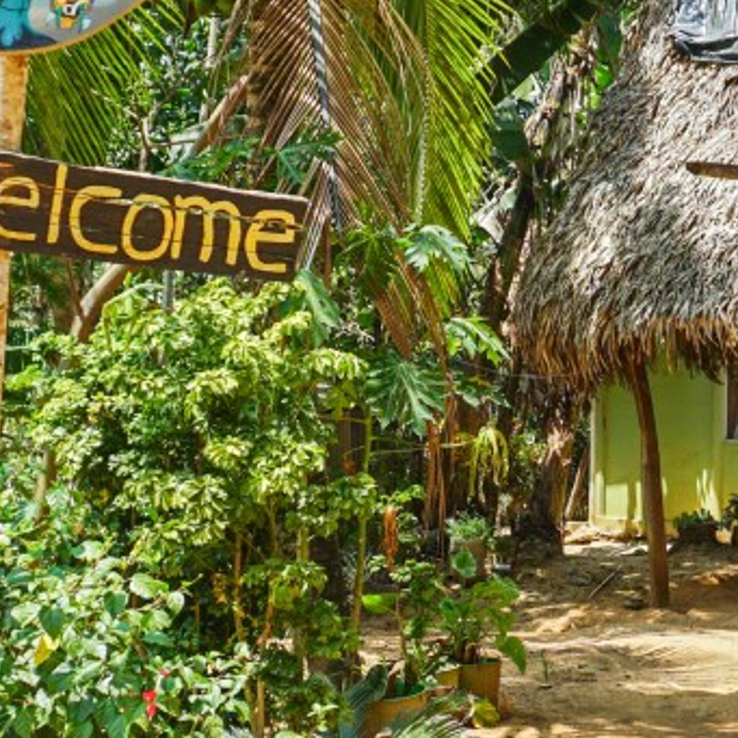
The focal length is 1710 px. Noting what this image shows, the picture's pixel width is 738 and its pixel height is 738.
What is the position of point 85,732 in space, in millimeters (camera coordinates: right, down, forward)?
(-585, 758, 3656)

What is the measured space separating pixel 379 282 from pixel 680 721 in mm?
3135

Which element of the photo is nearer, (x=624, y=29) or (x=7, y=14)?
(x=7, y=14)

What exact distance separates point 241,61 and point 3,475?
2598 mm

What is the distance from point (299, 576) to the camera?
15.0ft

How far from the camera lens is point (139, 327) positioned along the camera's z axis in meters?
4.64

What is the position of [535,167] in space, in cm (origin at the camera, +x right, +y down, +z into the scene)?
(123, -149, 1259)

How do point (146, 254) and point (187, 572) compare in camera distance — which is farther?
point (187, 572)

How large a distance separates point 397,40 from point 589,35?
7.92m

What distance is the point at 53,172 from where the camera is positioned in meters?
3.14

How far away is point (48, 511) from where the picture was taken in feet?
14.3

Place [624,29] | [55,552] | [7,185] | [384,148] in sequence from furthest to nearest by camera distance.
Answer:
[624,29] > [384,148] > [55,552] > [7,185]

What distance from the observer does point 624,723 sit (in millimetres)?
6976

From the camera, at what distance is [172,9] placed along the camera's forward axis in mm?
6300

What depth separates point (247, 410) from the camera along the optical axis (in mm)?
4600

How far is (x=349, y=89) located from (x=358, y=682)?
187 centimetres

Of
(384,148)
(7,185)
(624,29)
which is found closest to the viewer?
(7,185)

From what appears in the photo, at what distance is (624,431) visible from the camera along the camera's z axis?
16481 mm

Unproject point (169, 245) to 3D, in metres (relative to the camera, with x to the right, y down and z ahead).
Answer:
(-0.36, -0.23, 3.20)

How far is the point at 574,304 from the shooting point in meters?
11.1

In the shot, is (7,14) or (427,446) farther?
(427,446)

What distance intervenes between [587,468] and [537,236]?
221 inches

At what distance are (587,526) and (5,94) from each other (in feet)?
45.5
